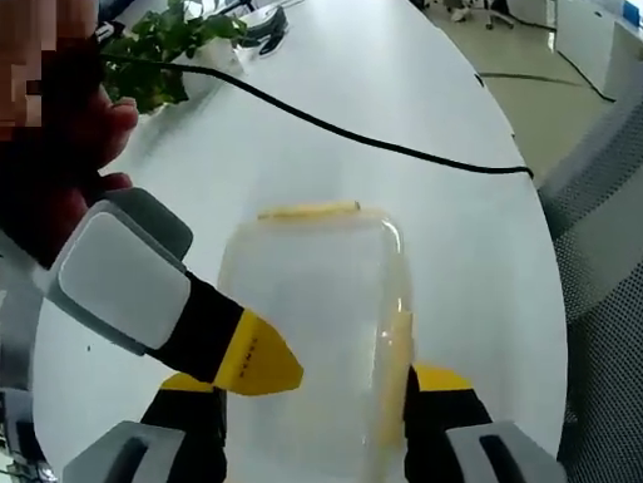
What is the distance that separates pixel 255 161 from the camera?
0.316m

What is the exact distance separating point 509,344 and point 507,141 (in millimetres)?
200

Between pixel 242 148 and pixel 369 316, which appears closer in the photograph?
pixel 369 316

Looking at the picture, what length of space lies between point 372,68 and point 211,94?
1.255 feet

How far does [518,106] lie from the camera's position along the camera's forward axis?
3.813ft

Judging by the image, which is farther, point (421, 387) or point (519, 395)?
point (519, 395)

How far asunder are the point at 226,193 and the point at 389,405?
0.919ft

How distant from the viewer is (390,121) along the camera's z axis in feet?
0.893

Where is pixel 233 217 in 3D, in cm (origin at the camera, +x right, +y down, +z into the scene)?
(-9.7, -2.6, 28.1)

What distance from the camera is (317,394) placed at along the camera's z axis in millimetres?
171

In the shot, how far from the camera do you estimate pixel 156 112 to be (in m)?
0.628

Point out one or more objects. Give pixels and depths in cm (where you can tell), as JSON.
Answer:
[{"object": "black cable", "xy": [349, 134]}, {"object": "potted plant", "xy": [167, 42]}, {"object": "white worktop", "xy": [436, 104], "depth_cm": 26.4}]

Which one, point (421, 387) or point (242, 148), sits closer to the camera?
point (421, 387)

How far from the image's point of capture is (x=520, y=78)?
125.3 cm

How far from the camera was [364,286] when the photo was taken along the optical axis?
199 mm

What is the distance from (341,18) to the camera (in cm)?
52.5

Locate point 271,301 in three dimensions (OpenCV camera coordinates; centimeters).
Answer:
(-4.3, 5.1, 22.0)

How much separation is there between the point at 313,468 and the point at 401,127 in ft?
1.081
